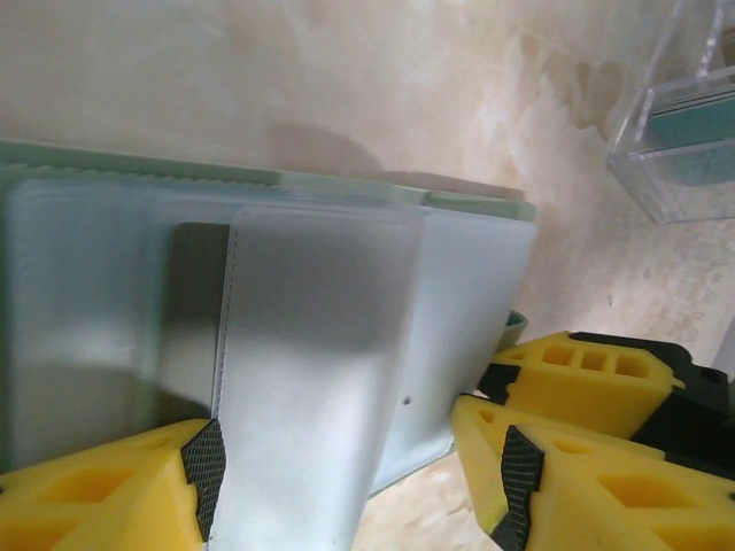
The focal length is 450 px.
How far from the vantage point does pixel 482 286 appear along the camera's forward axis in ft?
0.458

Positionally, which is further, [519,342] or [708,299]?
[708,299]

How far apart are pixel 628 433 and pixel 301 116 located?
0.146m

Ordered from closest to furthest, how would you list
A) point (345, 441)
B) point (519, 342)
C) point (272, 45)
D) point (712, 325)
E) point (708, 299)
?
point (272, 45)
point (345, 441)
point (519, 342)
point (708, 299)
point (712, 325)

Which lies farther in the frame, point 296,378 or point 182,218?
point 296,378

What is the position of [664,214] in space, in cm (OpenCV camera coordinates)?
(17.6, -3.8, 25.9)

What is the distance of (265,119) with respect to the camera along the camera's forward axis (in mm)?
90

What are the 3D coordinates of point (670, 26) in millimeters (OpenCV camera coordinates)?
(130, -106, 187)

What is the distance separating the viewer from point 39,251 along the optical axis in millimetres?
68

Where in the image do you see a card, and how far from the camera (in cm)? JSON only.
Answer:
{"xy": [195, 310], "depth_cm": 8.1}

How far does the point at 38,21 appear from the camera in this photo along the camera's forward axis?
64mm

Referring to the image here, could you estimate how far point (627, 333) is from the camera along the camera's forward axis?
301mm

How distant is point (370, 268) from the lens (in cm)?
10.1

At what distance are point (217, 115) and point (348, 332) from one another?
0.173 ft

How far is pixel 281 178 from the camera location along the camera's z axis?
9.7cm

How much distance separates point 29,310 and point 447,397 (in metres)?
0.122

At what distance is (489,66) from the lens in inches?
4.97
